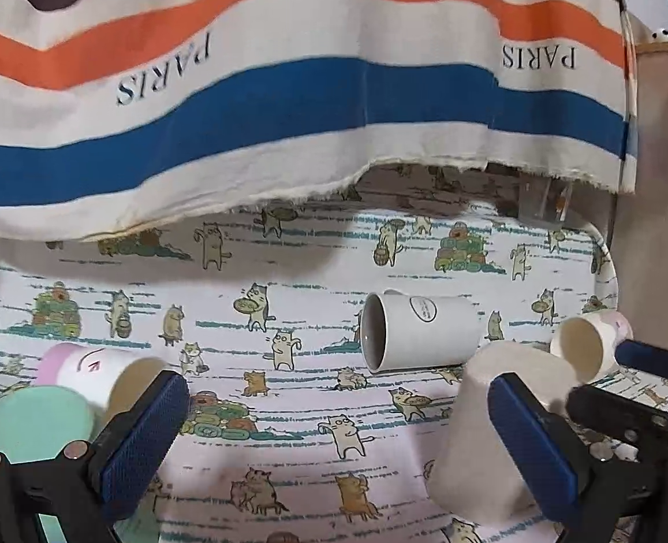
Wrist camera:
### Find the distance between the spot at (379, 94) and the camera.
That's 32.0 cm.

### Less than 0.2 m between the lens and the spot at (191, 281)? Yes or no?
no

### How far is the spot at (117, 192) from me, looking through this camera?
About 26.9 cm.

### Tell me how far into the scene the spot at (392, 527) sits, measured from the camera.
Roughly 17.4 cm.

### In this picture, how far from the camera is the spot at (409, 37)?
It's about 30.3 cm away.

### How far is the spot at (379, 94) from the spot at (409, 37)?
Close to 7.5 cm.

